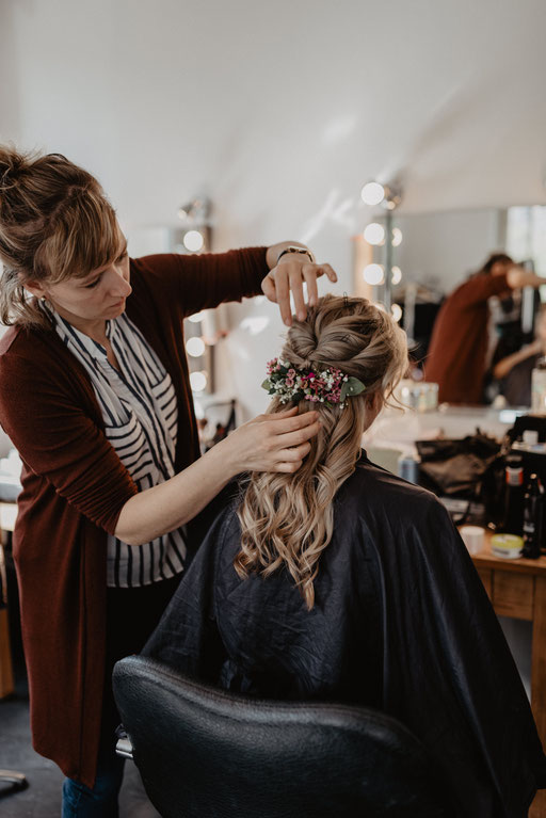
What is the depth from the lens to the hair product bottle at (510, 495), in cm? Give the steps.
Edges: (517, 454), (510, 534)
Actual span across the line of sight ~ 19.4 cm
Apparent span = sqrt((517 - 510)**2 + (534 - 454)**2) = 80 px
Focal length ~ 650 px
Distance = focal length * actual span / apparent span = 650 * 19.4 / 80 = 157.6 cm
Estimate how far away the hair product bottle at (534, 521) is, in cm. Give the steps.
Edges: (535, 473), (531, 559)
Actual span across the line of sight ~ 19.6 cm
Apparent span = sqrt((535 - 531)**2 + (559 - 473)**2) = 86 px
Distance = focal length * actual span / apparent span = 650 * 19.6 / 86 = 148.1 cm
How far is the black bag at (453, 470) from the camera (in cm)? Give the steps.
Edges: (416, 451), (501, 451)
Actual span across the line of sight ~ 22.7 cm
Apparent span = 501 - 416 = 85 px
Distance = focal length * actual span / apparent span = 650 * 22.7 / 85 = 173.6 cm
